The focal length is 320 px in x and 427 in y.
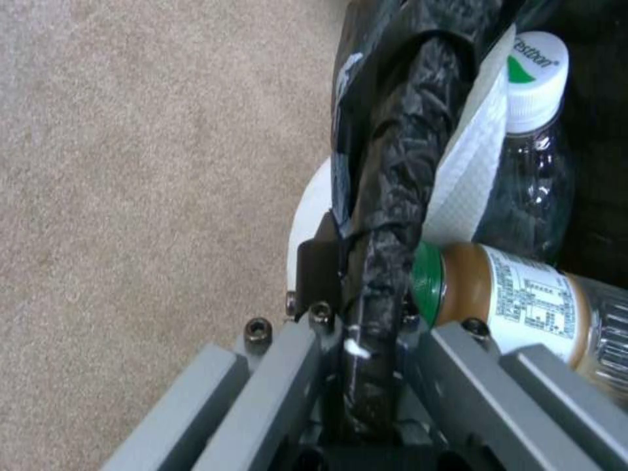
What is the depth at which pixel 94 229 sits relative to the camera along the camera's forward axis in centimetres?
39.8

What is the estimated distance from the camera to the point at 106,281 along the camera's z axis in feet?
1.275

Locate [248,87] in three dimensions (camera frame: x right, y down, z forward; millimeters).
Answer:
(-113, -189, 550)

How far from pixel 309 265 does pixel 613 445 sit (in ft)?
0.274

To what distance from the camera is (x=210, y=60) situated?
1.754 ft

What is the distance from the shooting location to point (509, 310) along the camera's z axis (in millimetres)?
144

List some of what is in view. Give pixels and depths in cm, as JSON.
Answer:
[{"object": "white tissue", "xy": [468, 177], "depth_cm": 12.9}]

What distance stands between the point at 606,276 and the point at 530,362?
5.71 inches

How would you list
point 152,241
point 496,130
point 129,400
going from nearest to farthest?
point 496,130 → point 129,400 → point 152,241

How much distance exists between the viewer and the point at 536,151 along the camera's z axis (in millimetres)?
148

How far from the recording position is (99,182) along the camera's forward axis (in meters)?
0.415

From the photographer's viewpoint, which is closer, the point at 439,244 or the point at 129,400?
the point at 439,244

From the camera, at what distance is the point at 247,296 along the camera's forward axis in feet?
1.490

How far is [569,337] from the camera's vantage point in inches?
5.74

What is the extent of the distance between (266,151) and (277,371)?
476 mm

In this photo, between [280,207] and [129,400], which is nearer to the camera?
[129,400]

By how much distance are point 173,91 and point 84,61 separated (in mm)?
117

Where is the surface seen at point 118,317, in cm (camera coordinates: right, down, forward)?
(-23.5, 7.5, 38.4)
